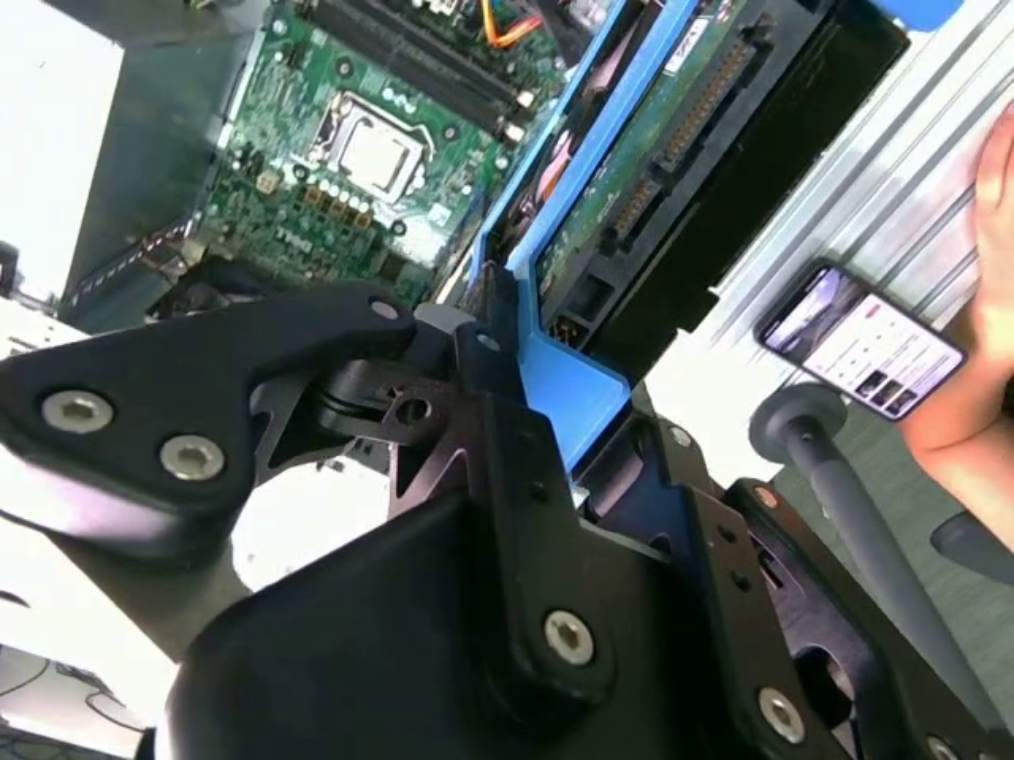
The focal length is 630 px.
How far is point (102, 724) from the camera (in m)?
2.00
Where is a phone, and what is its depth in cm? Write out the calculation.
Pixel: (829, 325)
Edges: (834, 387), (886, 300)
Size in pixels = sqrt((886 - 834)^2 + (387 - 300)^2) = 101 px
True size ≈ 7.8 cm
Depth = focal length * true size / size in pixels = 630 * 7.8 / 101 = 48.7 cm
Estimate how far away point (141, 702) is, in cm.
6.3
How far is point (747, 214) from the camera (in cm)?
11.4
